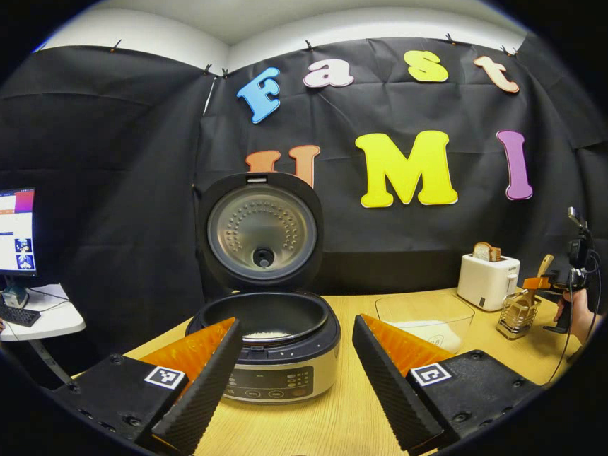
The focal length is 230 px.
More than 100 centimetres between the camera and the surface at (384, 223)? nope
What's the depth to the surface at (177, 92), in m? around 0.792 metres
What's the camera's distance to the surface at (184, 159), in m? around 0.906 metres
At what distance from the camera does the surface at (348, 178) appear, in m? around 0.726 metres
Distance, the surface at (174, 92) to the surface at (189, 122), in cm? around 22.1 centimetres
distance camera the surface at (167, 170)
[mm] around 833 millimetres
